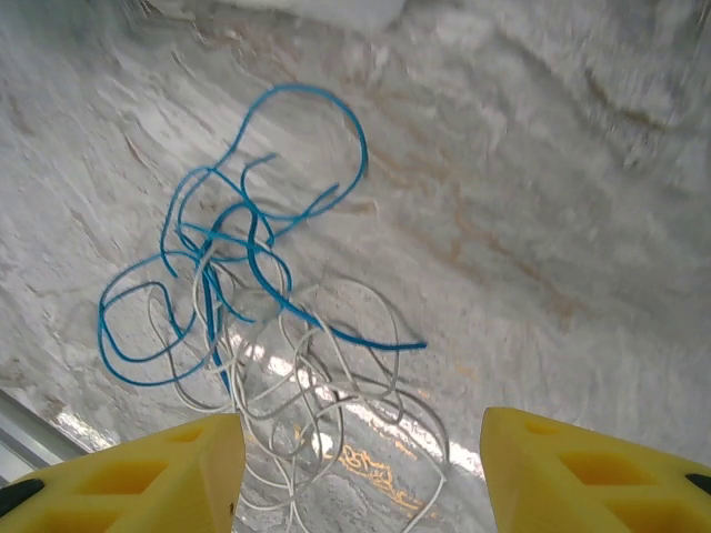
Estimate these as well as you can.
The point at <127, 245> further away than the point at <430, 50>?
yes
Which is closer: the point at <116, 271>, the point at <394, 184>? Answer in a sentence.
Pretty sure it's the point at <394, 184>.
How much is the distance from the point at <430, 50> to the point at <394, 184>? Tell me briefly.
Roughly 62 millimeters.
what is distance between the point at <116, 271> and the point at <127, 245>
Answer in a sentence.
They're about 17 millimeters apart.
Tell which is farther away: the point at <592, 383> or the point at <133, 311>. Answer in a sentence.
It would be the point at <133, 311>.
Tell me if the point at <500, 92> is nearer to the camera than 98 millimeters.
no
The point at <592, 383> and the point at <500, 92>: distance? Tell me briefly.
About 126 millimeters.
